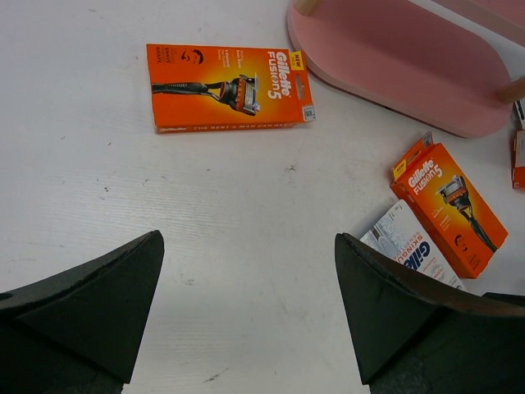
- How far off is the orange pack near column 207, row 88 from the hand's fingertips (m)?
= 0.28
